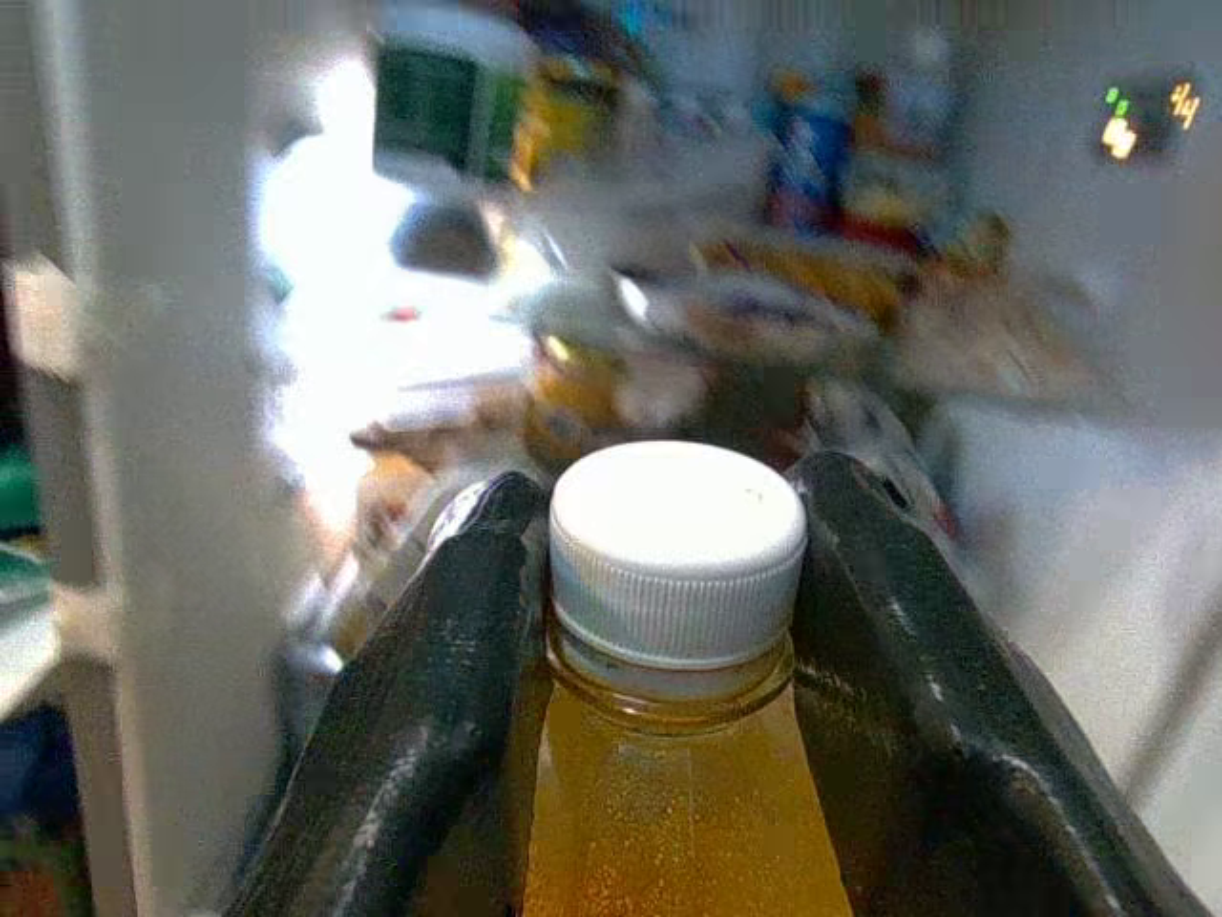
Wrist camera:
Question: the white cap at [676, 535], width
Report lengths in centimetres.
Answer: The white cap at [676, 535] has a width of 2.5 centimetres.

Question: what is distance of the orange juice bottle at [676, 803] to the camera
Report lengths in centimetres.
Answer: The camera sees the orange juice bottle at [676, 803] at a depth of 8.4 centimetres.

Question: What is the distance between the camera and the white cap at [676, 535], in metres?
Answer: The white cap at [676, 535] lies at roughly 0.075 metres from the camera.

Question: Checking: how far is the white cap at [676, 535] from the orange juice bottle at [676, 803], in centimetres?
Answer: Between the white cap at [676, 535] and the orange juice bottle at [676, 803], the distance is 3.1 centimetres.

